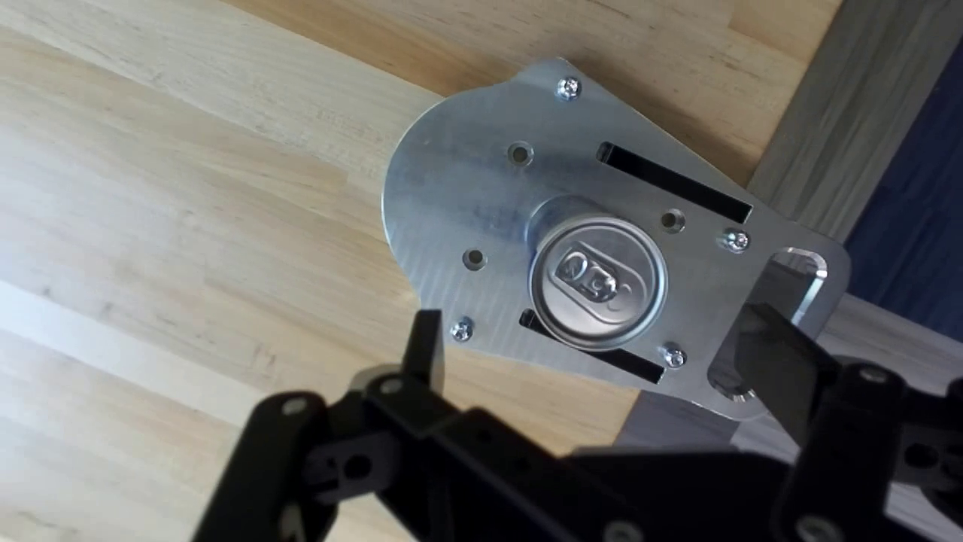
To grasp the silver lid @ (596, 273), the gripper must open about 8.4 cm.
